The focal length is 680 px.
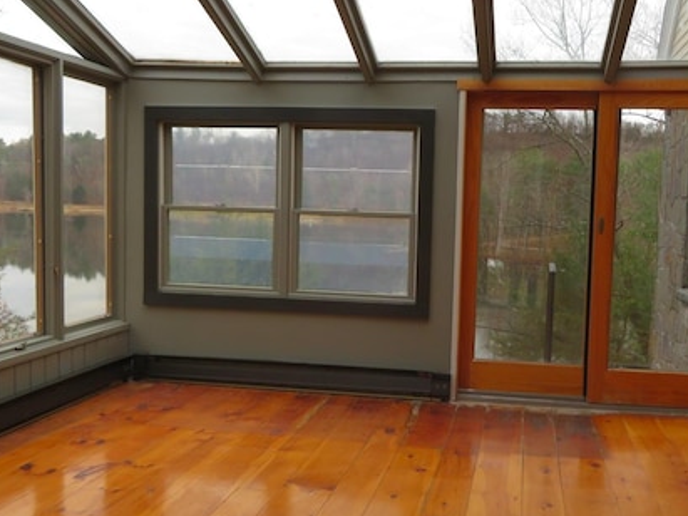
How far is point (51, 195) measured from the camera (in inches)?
166

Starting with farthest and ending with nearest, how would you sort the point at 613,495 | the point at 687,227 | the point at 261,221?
the point at 261,221, the point at 687,227, the point at 613,495

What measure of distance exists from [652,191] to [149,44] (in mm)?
3368

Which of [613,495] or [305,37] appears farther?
[305,37]

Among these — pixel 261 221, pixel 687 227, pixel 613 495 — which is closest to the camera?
pixel 613 495

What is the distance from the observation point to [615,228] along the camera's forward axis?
4136mm

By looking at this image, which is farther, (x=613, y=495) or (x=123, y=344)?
(x=123, y=344)

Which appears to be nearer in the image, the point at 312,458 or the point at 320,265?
the point at 312,458

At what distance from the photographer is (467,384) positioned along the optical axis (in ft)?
14.7

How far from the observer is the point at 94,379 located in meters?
4.65

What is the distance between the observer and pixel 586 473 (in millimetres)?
3207

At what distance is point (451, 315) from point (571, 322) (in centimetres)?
79

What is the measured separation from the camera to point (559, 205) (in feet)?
14.0

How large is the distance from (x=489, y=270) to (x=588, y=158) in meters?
0.96

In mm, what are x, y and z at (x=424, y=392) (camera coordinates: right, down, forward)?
(545, 907, 4530)

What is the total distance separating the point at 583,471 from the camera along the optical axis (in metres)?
3.23

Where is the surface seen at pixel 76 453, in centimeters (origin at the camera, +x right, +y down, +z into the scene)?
(-133, 98, 356)

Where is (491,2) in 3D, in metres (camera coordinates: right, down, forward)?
(0.78, -1.35, 3.53)

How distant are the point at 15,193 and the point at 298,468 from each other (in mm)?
2220

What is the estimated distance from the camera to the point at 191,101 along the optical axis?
4.83 meters

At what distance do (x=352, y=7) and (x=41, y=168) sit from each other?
2.04 metres

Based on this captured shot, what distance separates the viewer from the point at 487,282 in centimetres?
443

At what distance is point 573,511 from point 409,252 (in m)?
2.17
